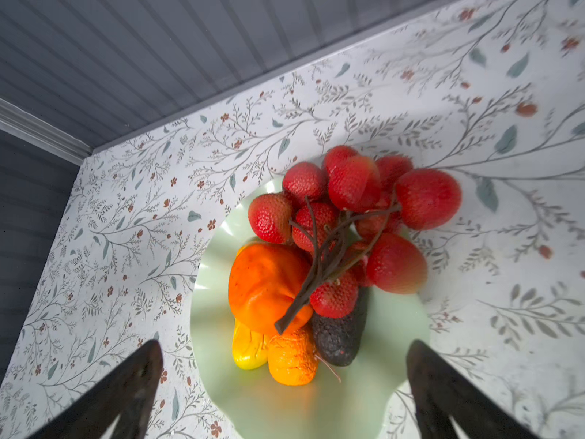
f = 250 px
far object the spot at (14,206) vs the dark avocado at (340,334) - the spot at (14,206)
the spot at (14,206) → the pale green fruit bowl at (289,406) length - 77.0 cm
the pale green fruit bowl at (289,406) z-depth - 21.4 cm
